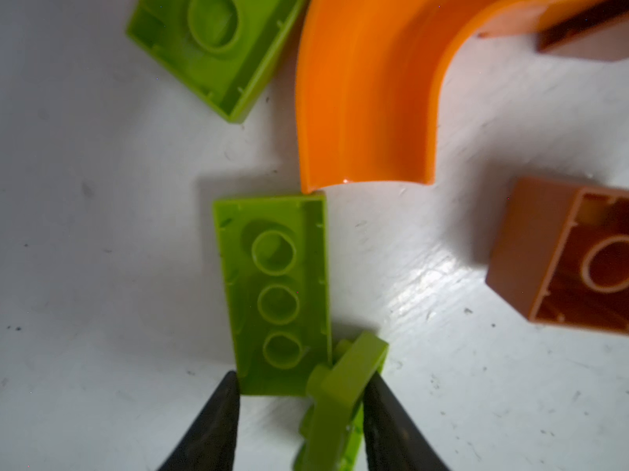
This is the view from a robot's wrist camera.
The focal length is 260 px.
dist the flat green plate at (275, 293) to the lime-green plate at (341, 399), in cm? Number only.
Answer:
3.3
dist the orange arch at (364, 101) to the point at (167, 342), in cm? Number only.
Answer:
10.6
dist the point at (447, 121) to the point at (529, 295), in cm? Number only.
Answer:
4.8
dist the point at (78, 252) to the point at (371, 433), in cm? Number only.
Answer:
11.7
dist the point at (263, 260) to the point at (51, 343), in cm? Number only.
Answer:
10.3
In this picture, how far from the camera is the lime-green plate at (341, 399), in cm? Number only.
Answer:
7.4
